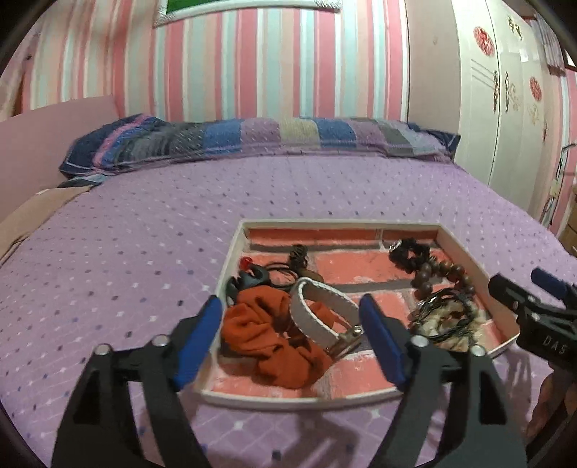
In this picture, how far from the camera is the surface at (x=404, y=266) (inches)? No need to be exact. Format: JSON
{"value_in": 11}
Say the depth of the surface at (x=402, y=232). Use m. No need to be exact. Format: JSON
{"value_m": 0.33}
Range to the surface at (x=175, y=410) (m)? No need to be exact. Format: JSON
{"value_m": 0.04}
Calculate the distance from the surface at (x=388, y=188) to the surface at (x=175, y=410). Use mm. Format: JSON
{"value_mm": 609}
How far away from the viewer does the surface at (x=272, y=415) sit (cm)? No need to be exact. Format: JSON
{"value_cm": 13}
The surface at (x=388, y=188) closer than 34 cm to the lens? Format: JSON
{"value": false}
